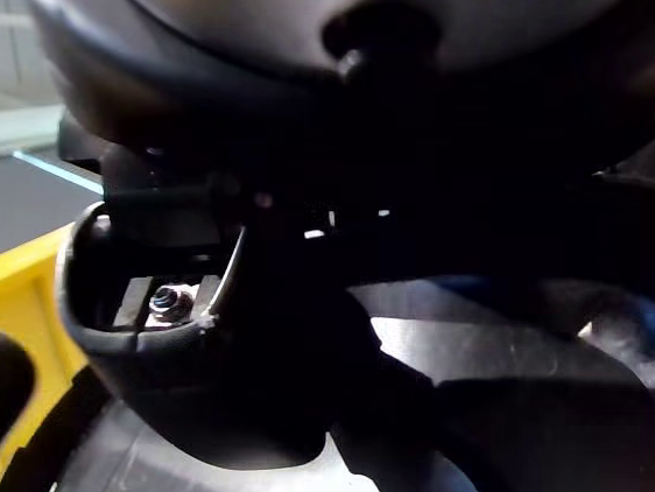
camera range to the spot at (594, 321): 83 mm
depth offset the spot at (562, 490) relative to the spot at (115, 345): 62 mm
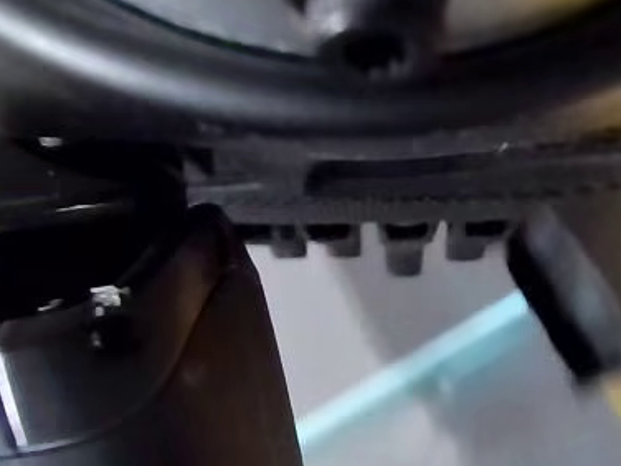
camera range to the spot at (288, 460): 87 mm
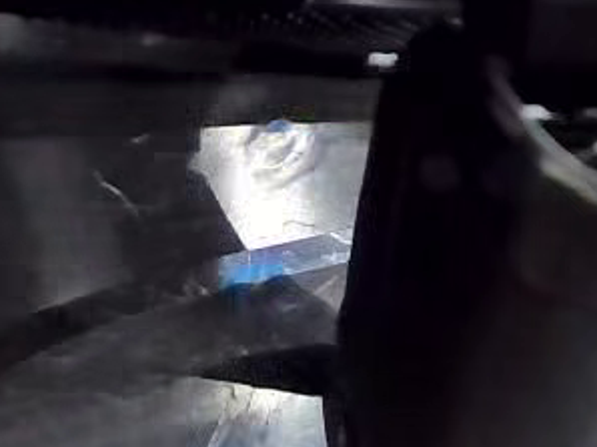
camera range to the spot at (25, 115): 68 mm
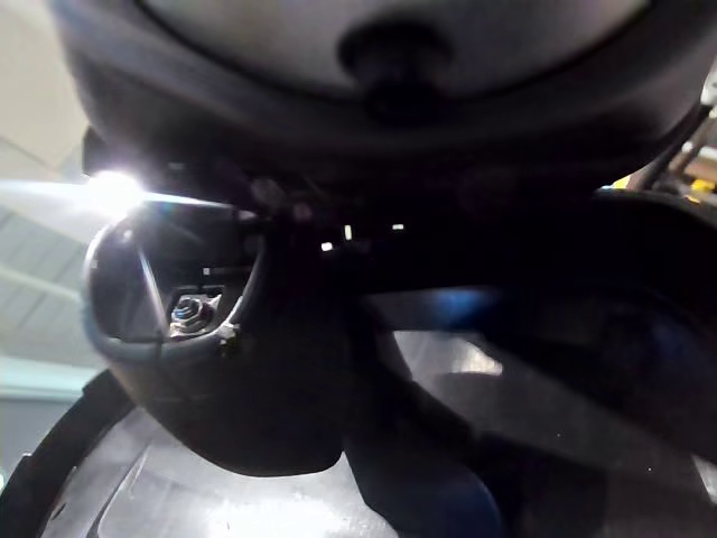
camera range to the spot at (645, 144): 55 mm
